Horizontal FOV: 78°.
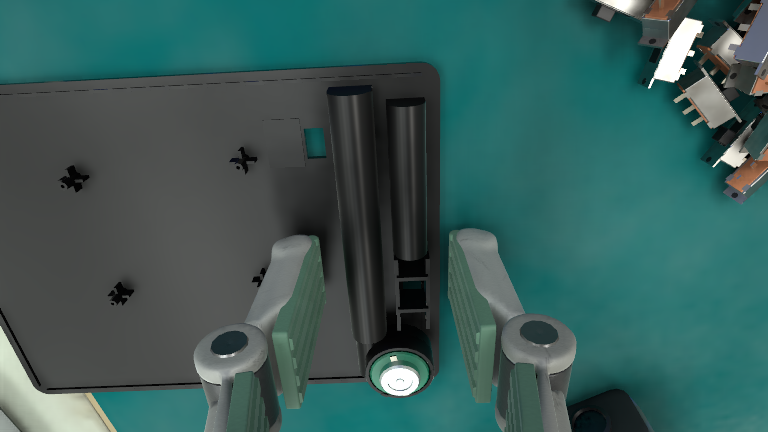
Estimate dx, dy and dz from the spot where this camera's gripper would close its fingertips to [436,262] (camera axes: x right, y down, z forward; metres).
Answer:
(0.016, -0.007, 0.017)

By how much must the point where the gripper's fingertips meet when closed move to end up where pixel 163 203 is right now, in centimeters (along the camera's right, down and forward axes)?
(-6.7, -2.6, 0.7)

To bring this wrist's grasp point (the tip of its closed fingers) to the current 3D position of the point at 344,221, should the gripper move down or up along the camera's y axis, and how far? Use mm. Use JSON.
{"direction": "up", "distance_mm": 20}

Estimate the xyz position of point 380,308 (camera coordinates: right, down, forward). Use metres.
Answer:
(-0.001, 0.029, 0.149)

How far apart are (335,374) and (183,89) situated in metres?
0.110

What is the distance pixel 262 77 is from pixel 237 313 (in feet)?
0.265

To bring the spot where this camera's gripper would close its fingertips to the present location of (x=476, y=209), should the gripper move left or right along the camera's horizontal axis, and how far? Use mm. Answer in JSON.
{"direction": "right", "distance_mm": 28}

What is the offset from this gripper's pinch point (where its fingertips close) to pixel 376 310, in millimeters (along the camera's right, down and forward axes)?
(-3, 8, 13)

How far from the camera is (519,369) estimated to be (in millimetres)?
91

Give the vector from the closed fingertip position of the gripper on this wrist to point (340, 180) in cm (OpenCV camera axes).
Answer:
(-1.2, -3.2, -0.7)

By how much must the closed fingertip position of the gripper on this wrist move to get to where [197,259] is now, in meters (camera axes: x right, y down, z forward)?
(-0.060, -0.008, 0.017)

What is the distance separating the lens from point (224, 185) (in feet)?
0.457

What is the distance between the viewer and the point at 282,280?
120 mm

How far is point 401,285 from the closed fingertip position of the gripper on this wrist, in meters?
0.022

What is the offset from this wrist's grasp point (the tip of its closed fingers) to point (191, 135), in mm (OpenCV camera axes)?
(-54, -45, -2)

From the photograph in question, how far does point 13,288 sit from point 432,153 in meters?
0.145

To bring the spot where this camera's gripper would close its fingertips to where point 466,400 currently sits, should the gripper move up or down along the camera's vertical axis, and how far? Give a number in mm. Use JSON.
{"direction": "down", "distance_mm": 50}

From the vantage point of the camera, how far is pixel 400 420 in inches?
7.43

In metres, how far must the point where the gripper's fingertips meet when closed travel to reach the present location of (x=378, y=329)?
0.022

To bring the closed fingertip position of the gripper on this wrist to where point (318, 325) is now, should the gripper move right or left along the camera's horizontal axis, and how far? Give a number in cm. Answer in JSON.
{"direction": "left", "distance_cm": 1.9}
